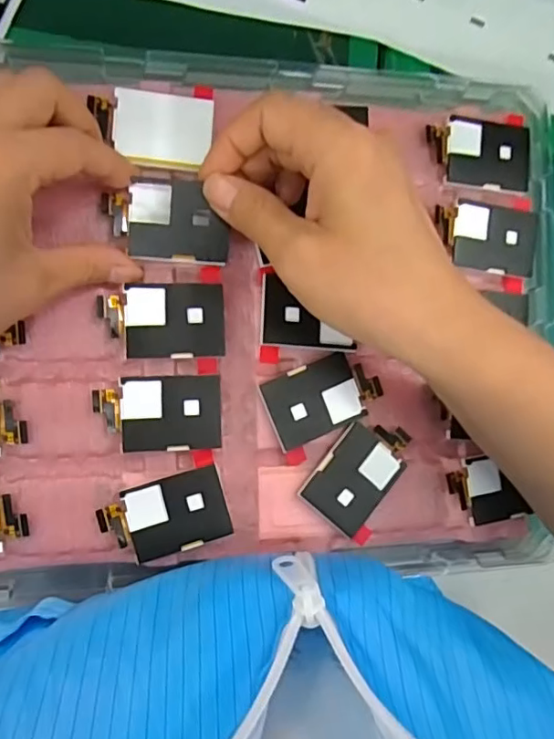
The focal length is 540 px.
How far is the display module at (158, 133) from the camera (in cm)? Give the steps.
Edge pixels: (87, 105), (213, 118)
True size ≈ 6.0 cm
Size in the image = √((213 - 87)² + (118 - 105)²) = 127 px
Depth = focal length · true size / size in the image = 540 · 6.0 / 127 = 25.5 cm
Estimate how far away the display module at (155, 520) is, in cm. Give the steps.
Edge pixels: (100, 531), (223, 492)
True size ≈ 6.0 cm
Size in the image = √((223 - 100)² + (531 - 492)²) = 129 px
Depth = focal length · true size / size in the image = 540 · 6.0 / 129 = 25.1 cm
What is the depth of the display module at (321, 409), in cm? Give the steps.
Edge pixels: (272, 425), (377, 378)
True size ≈ 5.6 cm
Size in the image = √((377 - 272)² + (425 - 378)²) = 115 px
Depth = focal length · true size / size in the image = 540 · 5.6 / 115 = 26.3 cm
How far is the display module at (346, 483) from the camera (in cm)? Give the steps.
Edge pixels: (400, 430), (340, 532)
True size ≈ 5.8 cm
Size in the image = √((400 - 340)² + (532 - 430)²) = 118 px
Depth = focal length · true size / size in the image = 540 · 5.8 / 118 = 26.5 cm
